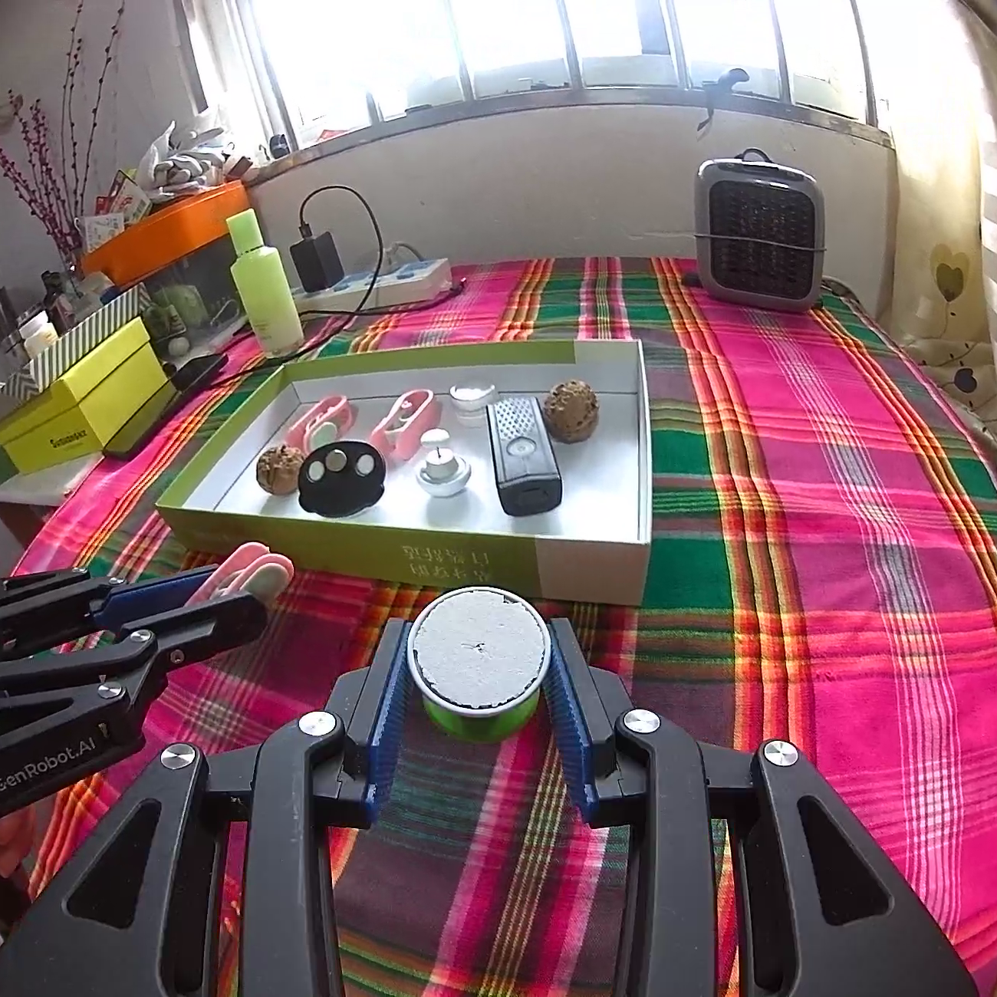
I'm about to grab the white lid at (481, 664). How wide is it?
Close to 3.4 cm.
Tell which is farther away: the white lid at (481, 664) or the orange tray at (166, 231).
The orange tray is further away.
Estimate the distance between the camera and the box at (477, 561).
16.7 cm, roughly.
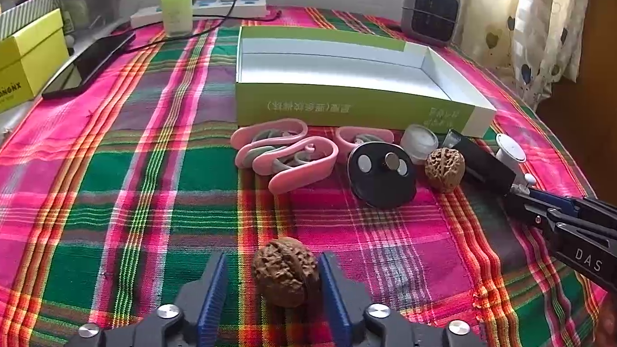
I'm about to grab the near-edge walnut at (285, 277). How wide is it?
Close to 2.7 cm.
Estimate the distance between the camera and the near-edge walnut at (285, 277).
10.6 cm, roughly.
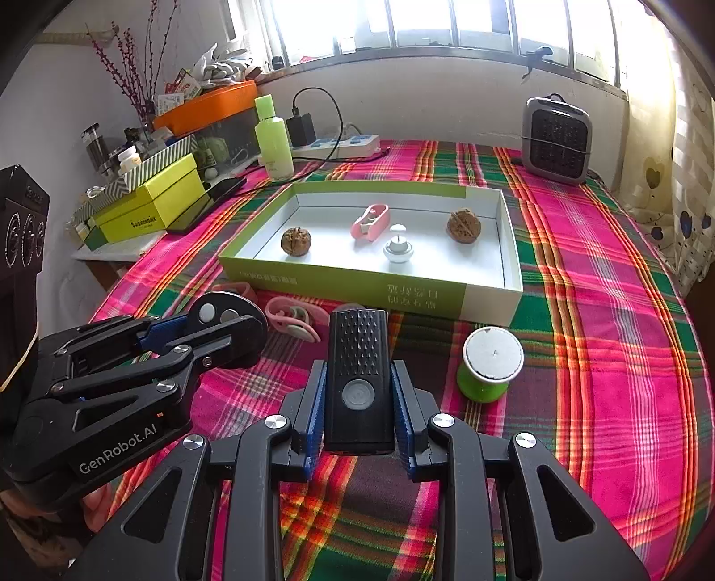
Estimate the distance between the camera and the walnut at (295, 242).
24.2 cm, roughly.
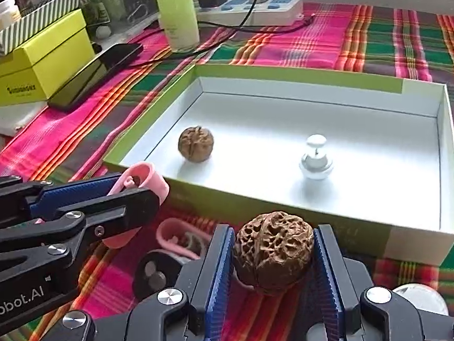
Estimate the distance between the camera and the walnut at (273, 251).
10.0 cm, roughly.
